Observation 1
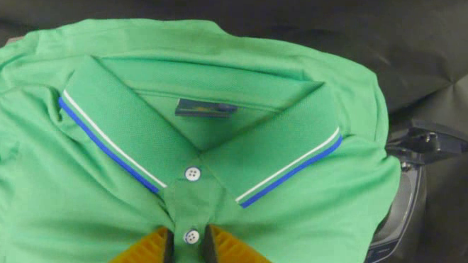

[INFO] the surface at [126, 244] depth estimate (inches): 5
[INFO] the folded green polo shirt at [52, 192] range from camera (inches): 5
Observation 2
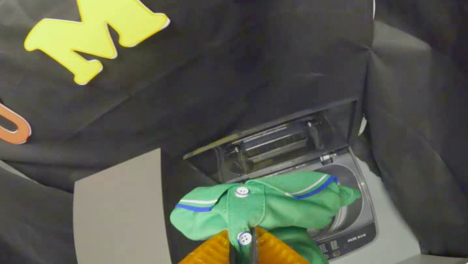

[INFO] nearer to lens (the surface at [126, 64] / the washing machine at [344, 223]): washing machine at [344, 223]
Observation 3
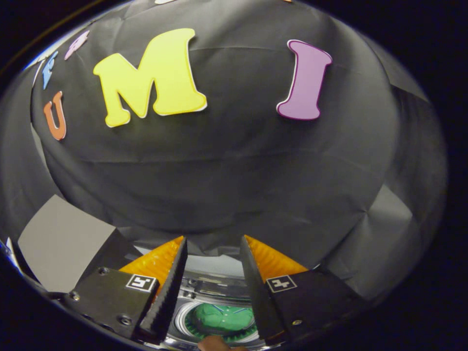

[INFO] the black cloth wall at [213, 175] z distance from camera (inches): 22
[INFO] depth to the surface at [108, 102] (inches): 13
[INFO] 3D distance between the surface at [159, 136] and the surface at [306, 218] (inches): 27
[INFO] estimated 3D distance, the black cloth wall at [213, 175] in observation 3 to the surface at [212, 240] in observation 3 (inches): 22
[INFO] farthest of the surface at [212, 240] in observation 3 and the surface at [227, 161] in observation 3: surface at [212, 240] in observation 3
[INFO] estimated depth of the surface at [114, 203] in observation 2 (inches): 16
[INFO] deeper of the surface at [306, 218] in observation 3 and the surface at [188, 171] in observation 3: surface at [306, 218] in observation 3
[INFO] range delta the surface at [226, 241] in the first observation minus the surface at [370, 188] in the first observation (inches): -2
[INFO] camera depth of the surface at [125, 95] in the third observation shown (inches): 13
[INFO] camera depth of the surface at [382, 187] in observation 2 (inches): 38
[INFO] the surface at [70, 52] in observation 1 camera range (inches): 6
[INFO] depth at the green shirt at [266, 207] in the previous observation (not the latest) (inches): 6
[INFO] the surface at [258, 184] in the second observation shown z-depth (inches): 6
